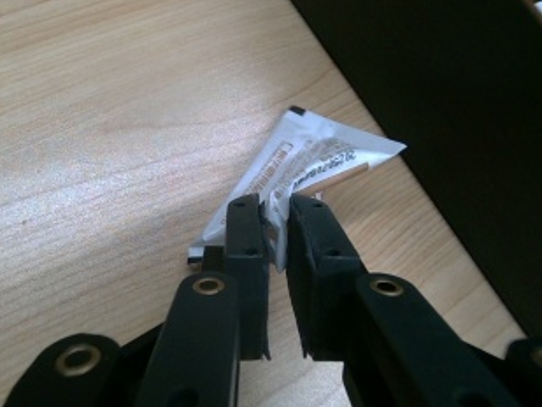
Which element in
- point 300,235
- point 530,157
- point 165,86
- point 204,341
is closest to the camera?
point 204,341

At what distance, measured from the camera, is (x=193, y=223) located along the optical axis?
0.120 meters

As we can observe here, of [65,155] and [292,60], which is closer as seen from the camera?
[65,155]

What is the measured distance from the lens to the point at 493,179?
4.79 inches

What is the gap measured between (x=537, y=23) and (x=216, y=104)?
0.091 metres

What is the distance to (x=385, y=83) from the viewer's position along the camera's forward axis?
0.451 feet

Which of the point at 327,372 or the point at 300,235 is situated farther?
the point at 327,372

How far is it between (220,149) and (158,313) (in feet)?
0.187

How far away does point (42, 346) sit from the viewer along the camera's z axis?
0.099m

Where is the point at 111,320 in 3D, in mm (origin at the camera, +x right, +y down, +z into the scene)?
(-46, 34, 106)

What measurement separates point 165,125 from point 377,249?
8.5cm

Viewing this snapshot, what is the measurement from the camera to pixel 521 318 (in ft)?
0.456

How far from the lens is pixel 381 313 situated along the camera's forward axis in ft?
0.209

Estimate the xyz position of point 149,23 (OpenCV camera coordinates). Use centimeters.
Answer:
(-4.5, -6.6, 13.6)

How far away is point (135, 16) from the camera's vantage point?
0.135 meters

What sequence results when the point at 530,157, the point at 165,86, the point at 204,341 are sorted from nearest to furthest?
the point at 204,341 < the point at 530,157 < the point at 165,86

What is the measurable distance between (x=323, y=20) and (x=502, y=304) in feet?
0.405

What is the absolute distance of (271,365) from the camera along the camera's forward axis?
0.378 ft

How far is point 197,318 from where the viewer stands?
0.061m

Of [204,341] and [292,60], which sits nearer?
[204,341]

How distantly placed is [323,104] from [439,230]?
63 mm

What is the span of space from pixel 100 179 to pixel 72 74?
3.9cm

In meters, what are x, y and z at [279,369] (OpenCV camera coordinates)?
(0.002, 0.050, 0.116)
